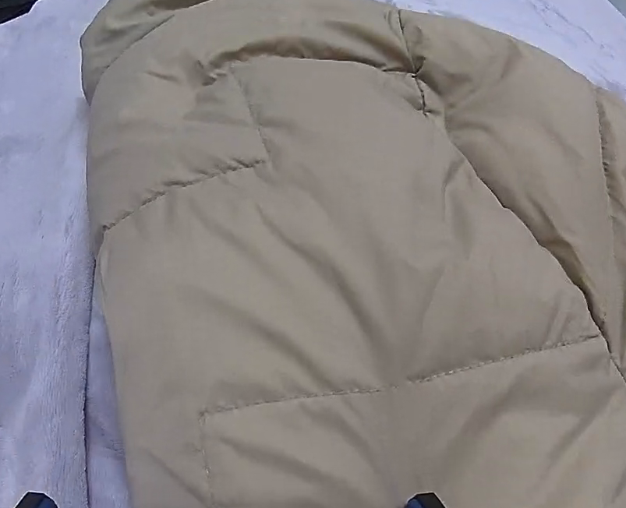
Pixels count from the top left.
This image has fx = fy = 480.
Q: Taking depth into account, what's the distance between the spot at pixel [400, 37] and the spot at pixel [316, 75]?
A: 45 mm.
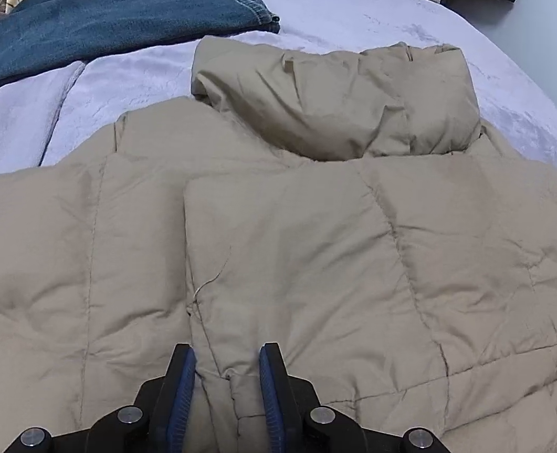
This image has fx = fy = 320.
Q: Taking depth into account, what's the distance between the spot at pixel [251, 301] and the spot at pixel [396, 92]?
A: 186 mm.
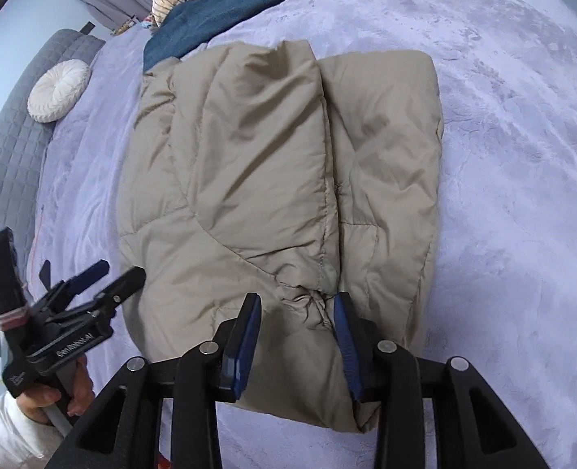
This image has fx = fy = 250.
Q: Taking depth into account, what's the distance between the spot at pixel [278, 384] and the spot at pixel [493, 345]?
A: 160 mm.
